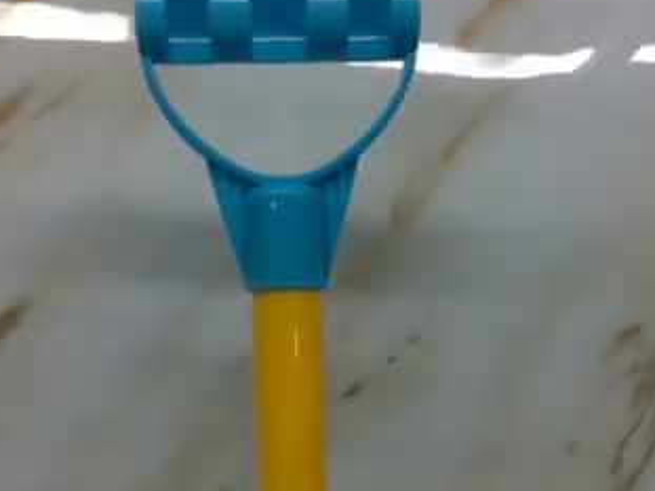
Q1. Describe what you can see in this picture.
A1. A blue plastic D-shaped handle is joined to a straight yellow shaft that runs out of the bottom of the picture. Behind it is a pale, glossy, marble-look surface with brown veins and spots. Bright reflections of light show near the top.

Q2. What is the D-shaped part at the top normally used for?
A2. Gripping by hand

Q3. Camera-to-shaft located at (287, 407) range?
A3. ~159 millimeters

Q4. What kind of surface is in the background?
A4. A glossy, marble-look surface

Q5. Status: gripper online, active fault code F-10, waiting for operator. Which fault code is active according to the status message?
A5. The active fault code is F-10.

